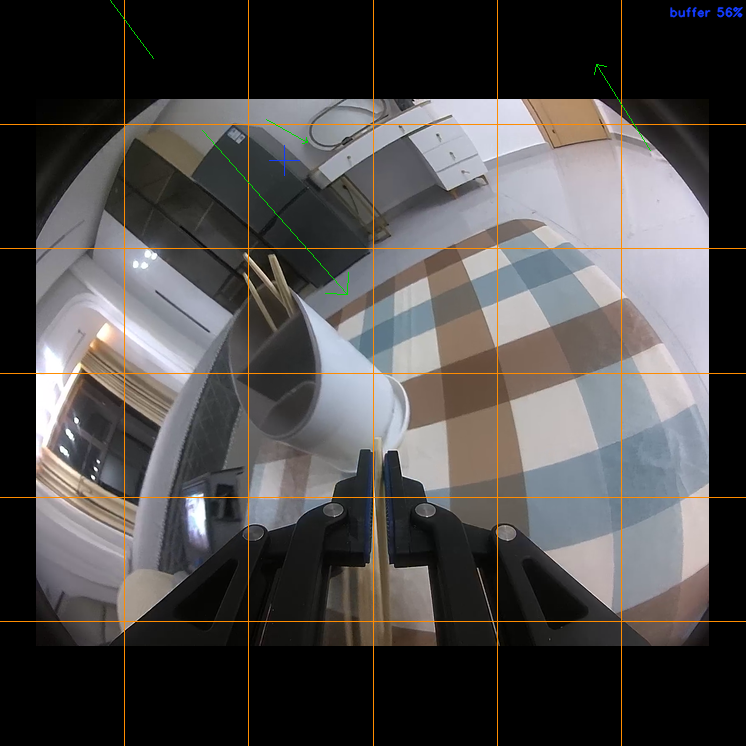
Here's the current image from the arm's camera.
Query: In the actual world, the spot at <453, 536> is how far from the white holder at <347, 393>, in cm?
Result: 14.5
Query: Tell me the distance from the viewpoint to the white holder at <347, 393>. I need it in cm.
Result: 19.4
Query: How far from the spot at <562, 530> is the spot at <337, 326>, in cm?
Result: 45.0
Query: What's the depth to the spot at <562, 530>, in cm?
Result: 12.3
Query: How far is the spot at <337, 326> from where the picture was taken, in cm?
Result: 46.5
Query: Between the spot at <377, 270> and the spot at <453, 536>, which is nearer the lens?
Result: spot at <453, 536>
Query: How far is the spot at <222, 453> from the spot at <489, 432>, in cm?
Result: 83.8
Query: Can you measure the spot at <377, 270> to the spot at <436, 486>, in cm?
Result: 137.2
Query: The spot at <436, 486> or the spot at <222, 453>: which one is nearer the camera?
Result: spot at <436, 486>
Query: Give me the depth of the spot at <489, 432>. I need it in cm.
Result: 19.8
